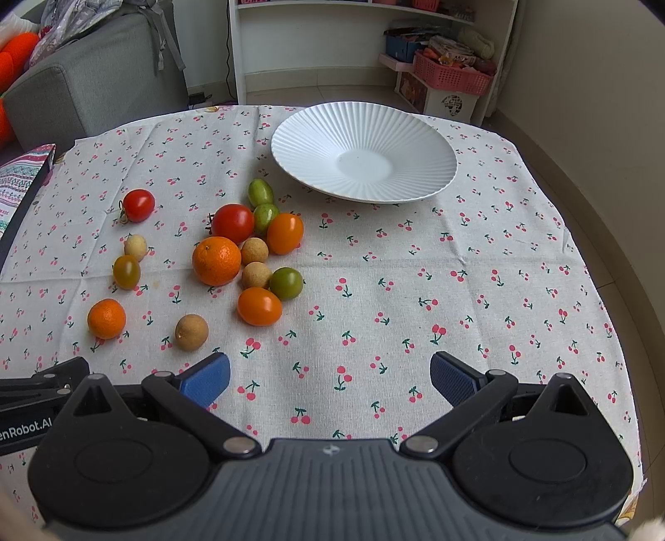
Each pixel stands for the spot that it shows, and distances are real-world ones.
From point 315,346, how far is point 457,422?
0.585 ft

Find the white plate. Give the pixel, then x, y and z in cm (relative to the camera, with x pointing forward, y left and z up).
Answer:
(432, 167), at (32.4, -11.8, 13.3)

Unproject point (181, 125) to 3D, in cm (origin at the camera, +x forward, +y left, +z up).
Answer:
(40.5, 23.7, 25.1)

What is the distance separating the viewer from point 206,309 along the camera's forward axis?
248 mm

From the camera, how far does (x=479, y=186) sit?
34.9 centimetres

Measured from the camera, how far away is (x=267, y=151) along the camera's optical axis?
14.59 inches

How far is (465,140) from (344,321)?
0.36 metres

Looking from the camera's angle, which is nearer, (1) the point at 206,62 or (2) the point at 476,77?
(2) the point at 476,77

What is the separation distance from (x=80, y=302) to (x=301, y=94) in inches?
49.50

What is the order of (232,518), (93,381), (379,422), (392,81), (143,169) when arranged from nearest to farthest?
(232,518)
(93,381)
(379,422)
(143,169)
(392,81)

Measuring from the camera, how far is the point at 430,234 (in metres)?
0.30

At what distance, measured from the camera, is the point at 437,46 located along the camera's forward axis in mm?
853

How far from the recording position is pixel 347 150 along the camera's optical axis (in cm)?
36.6

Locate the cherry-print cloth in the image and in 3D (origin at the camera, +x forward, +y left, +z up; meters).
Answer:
(416, 291), at (0.266, -0.076, -0.008)

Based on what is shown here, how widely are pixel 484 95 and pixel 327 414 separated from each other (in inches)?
52.07

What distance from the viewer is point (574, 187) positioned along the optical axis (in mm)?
802

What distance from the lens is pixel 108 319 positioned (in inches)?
8.19

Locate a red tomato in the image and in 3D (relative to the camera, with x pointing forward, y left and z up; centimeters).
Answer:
[233, 223], at (26.3, 8.6, 5.3)

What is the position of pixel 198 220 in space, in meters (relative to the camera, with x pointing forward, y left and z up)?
(0.300, 0.137, 0.065)

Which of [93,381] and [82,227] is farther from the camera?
[82,227]
